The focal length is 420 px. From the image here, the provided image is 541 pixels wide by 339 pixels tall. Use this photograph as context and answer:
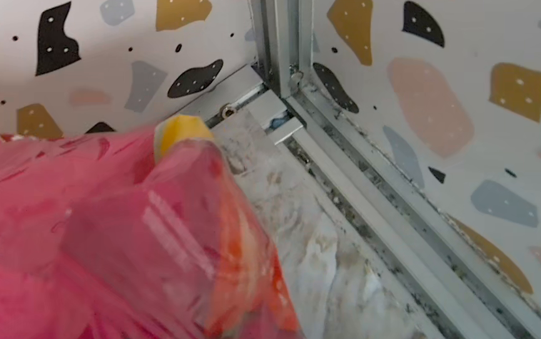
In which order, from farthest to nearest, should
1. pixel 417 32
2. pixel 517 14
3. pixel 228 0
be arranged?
1. pixel 228 0
2. pixel 417 32
3. pixel 517 14

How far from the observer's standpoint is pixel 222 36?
30.9 cm

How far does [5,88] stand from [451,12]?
23.6 centimetres

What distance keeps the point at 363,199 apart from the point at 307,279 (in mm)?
65

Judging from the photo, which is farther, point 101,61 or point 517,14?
point 101,61

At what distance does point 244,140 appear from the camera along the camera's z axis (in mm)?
299

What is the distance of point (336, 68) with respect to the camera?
1.071ft

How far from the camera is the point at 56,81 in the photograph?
0.241 metres

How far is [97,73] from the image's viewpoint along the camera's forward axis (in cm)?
25.8

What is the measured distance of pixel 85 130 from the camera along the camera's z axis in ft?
0.939

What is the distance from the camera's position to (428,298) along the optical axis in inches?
10.42

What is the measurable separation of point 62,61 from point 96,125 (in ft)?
0.212

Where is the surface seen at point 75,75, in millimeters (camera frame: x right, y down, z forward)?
(-125, -57, 248)

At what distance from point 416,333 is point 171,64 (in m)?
0.211

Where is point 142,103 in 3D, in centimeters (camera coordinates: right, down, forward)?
(-9.7, -4.7, 30.4)

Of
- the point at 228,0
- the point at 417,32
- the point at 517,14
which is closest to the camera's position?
the point at 517,14

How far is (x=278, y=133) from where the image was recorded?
313 millimetres

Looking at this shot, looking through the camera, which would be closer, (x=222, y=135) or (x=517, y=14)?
(x=517, y=14)

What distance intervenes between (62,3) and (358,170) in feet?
0.747

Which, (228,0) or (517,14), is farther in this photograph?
(228,0)

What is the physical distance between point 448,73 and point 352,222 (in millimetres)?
94

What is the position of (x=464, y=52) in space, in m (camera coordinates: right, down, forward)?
(0.085, -0.052, 0.226)

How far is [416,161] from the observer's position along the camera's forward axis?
1.030 ft
